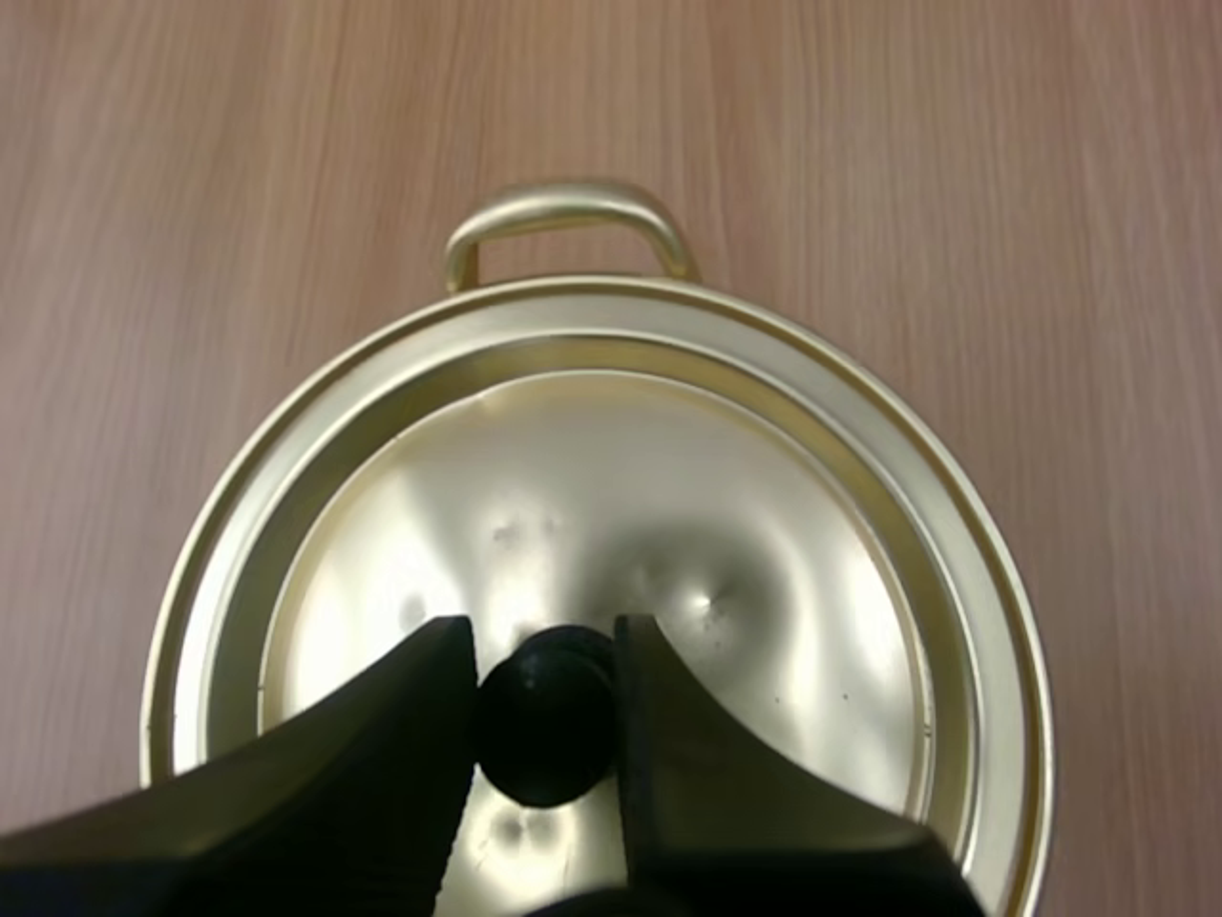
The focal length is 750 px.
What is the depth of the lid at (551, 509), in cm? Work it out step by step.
Physical size ≈ 14.6 cm
Endpoints: (237, 460), (1018, 582)
Size in pixels = √((1018 - 237)² + (582 - 460)²) = 790 px
Distance = focal length · physical size / size in pixels = 750 · 14.6 / 790 = 13.9 cm
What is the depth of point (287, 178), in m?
0.258
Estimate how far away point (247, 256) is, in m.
0.253
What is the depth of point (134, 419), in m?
0.247
